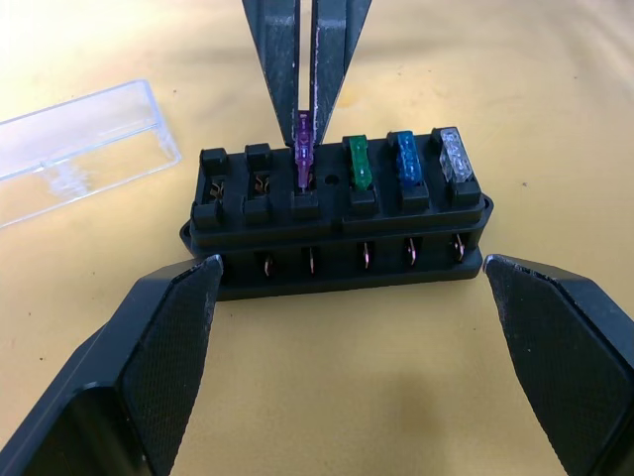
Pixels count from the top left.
Question: I'd like the distance from the camera to the violet fuse seen at (302, 150). (Unit: cm) Return JSON.
Answer: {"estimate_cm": 12.5}

Question: please estimate depth for point (300, 248)
(Unit: cm) Return JSON.
Answer: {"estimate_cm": 12.9}

Question: From this vantage point, how far off is point (189, 392)? (Unit: cm) Return JSON.
Answer: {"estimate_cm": 7.9}

Question: closest to cam between point (568, 116) and point (458, 376)? Return JSON.
Answer: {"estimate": "point (458, 376)"}

Question: I want to know how far the violet fuse seen at (302, 150) is from point (268, 217). (Unit: cm) Return JSON.
Answer: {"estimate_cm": 2.4}

Question: hey which is further back, point (141, 215) or point (332, 337)
Return JSON.
Answer: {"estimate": "point (141, 215)"}

Question: Tell me the distance between point (141, 215) and point (568, 116). (Unit: cm) Return JSON.
Answer: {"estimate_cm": 19.9}

Question: Depth of point (268, 217) from the viewer? (Unit: cm) Return JSON.
Answer: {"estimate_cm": 12.3}

